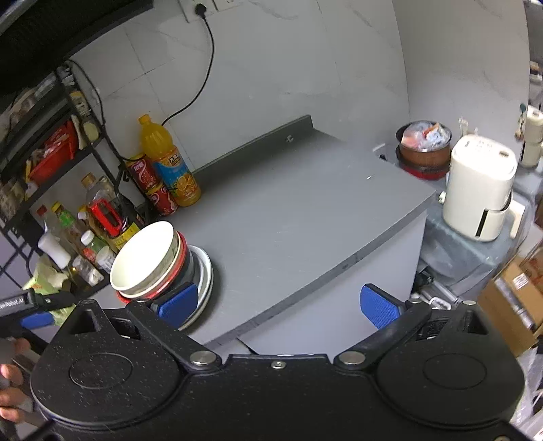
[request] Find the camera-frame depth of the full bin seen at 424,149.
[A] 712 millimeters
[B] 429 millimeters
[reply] [A] 712 millimeters
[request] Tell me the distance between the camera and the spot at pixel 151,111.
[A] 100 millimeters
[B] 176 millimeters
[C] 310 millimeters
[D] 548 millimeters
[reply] [D] 548 millimeters
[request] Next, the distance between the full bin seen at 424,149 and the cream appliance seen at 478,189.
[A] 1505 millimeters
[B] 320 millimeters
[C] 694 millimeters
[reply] [B] 320 millimeters
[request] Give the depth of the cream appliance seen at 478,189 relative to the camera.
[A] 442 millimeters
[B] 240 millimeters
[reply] [A] 442 millimeters
